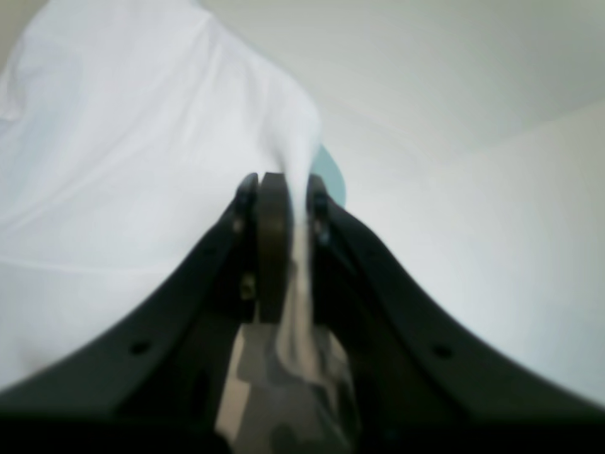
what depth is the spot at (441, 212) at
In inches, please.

about 5.6 in

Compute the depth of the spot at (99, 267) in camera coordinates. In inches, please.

about 5.4 in

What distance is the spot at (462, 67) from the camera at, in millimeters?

about 151 mm

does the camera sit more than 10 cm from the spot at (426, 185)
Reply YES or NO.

YES

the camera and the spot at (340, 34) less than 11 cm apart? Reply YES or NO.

NO

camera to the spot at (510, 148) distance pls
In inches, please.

about 5.6 in

